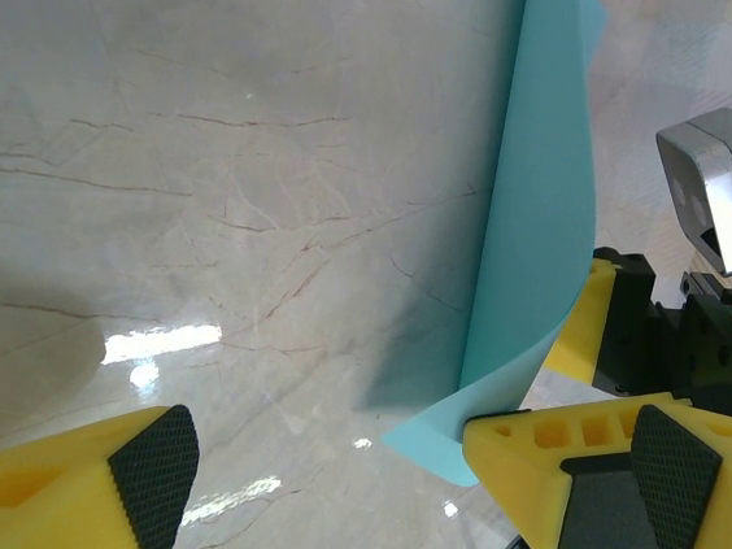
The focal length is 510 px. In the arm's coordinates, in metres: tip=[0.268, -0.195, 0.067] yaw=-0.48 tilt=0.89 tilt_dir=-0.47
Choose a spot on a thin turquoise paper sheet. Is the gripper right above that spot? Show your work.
Thin turquoise paper sheet: pixel (535, 266)
Where the gripper would land: (244, 329)
Gap right in the picture ≈ 0.081 m
Gap up in the picture ≈ -0.005 m, ignoring height (the point only appears above the landing spot because of the viewpoint)
Picture right, in the arm's axes = (cos(yaw), sin(yaw)) = (cos(-0.48), sin(-0.48)) = (0.887, -0.462)
Picture up, in the arm's axes = (-sin(yaw), cos(yaw)) = (0.462, 0.887)
Move = gap right × picture right + gap up × picture up = 0.081 × (0.887, -0.462) + (-0.005) × (0.462, 0.887) = (0.070, -0.042) m
Target = tip + move = (0.268, -0.195) + (0.070, -0.042) = (0.338, -0.237) m
Distance to move = √(0.070² + (-0.042)²) = 0.082 m
Lined up (within 0.02 m)? 0.082 ≥ 0.02, so no
